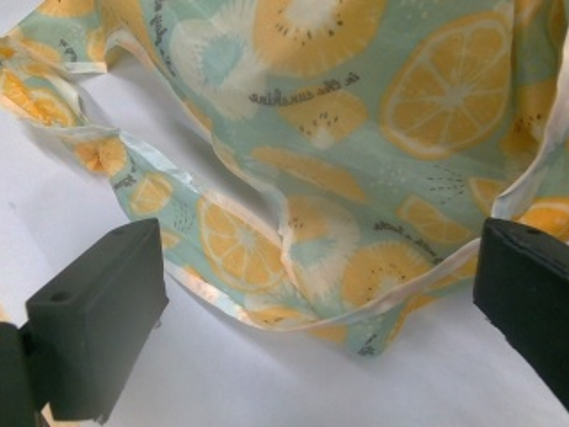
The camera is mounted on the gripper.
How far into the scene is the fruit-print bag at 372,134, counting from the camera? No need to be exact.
0.13 metres

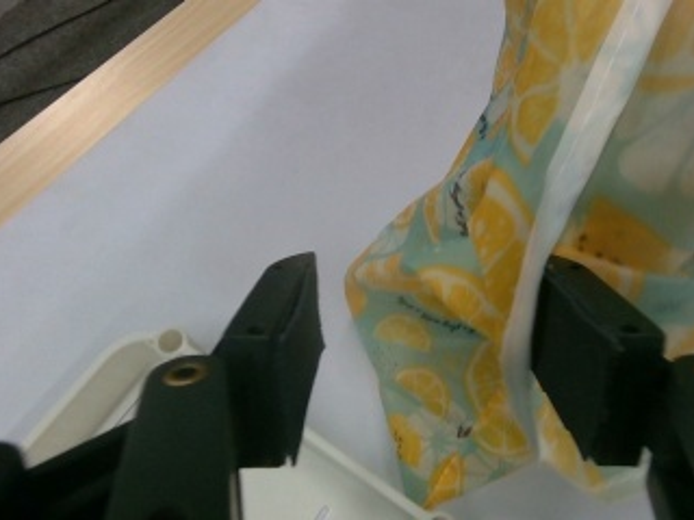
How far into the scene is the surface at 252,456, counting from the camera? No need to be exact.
0.08 metres

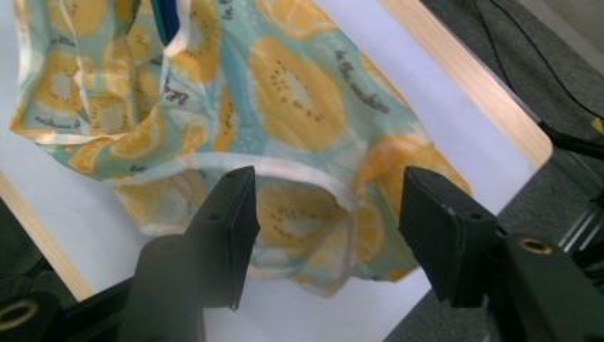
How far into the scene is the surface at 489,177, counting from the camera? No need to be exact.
0.40 metres

